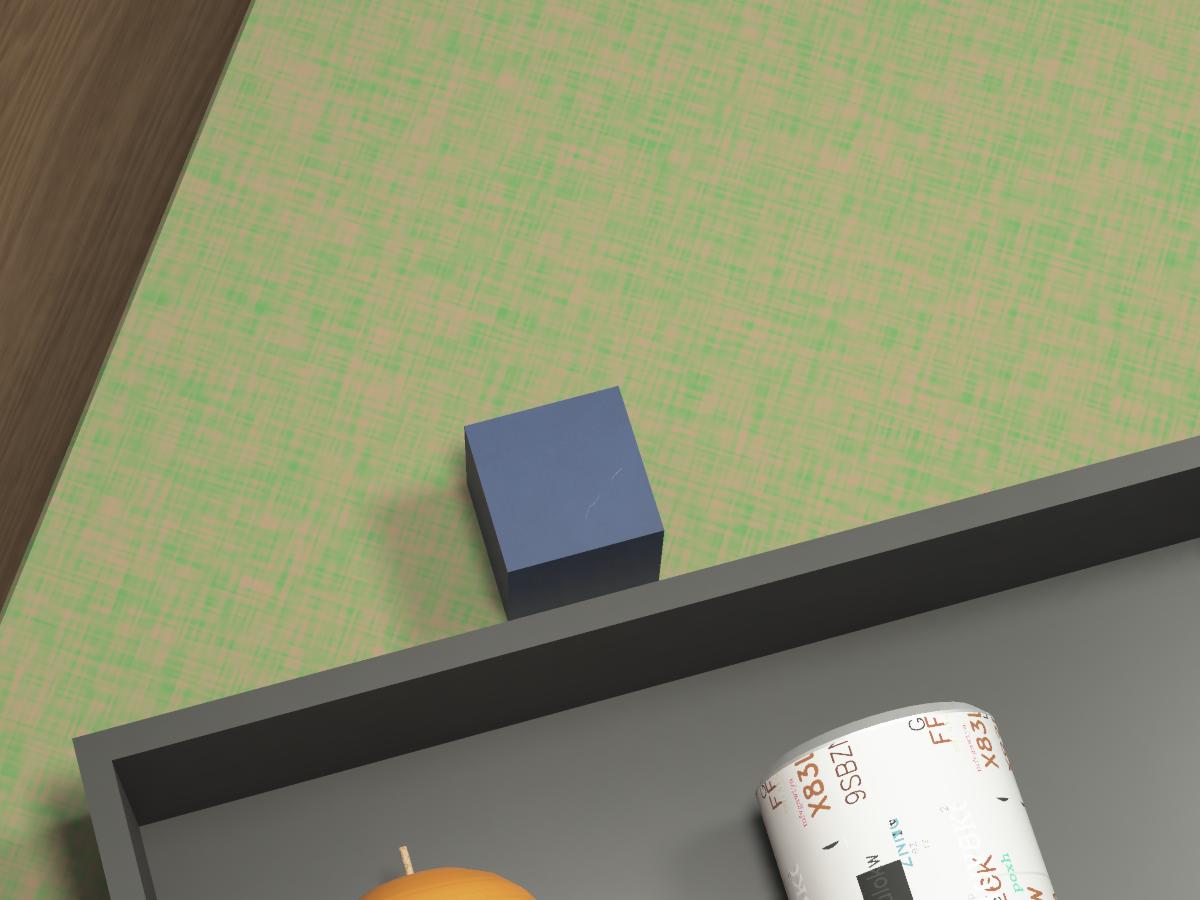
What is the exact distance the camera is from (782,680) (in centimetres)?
103.6

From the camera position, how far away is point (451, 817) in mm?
1018

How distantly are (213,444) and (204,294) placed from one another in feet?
0.173

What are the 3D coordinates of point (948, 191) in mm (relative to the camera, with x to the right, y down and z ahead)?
(115, -85, 1102)

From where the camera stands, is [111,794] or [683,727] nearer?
[111,794]

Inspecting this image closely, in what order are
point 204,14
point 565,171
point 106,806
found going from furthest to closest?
point 204,14 > point 565,171 > point 106,806

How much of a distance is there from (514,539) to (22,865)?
7.08 inches

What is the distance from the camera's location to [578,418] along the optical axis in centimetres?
101.7

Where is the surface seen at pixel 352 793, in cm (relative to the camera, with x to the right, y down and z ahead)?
(-7.6, 10.5, 102.0)

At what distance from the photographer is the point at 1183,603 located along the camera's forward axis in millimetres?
1048

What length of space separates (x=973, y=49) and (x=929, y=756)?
0.923 feet

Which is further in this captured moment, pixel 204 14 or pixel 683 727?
pixel 204 14

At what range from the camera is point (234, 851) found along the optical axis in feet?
3.322

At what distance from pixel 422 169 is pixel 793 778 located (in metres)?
0.260

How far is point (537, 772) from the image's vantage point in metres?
1.024

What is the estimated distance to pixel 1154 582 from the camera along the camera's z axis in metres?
1.050

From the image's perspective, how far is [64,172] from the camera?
5.796 feet

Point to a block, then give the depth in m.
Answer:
(563, 503), 1.007 m
